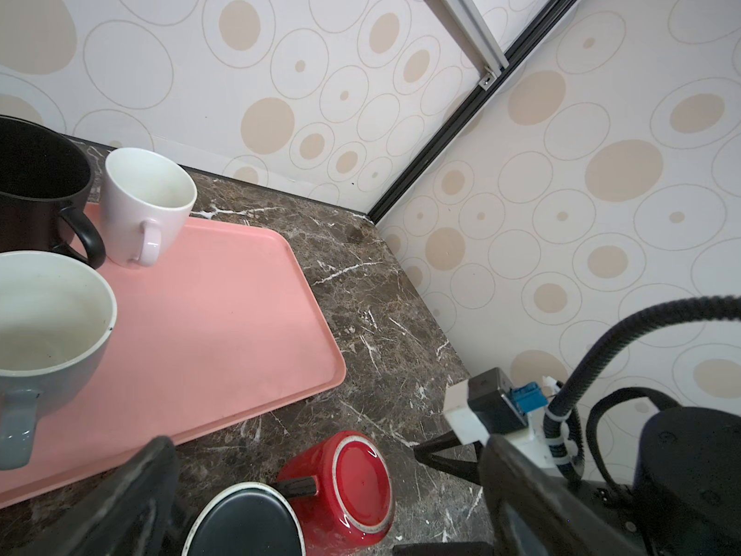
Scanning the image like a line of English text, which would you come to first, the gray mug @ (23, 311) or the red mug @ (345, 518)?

the gray mug

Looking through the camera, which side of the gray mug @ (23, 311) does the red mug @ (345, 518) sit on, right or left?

right

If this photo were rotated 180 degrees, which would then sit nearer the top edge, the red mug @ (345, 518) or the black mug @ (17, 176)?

the red mug

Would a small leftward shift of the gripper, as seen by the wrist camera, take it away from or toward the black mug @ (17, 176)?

toward

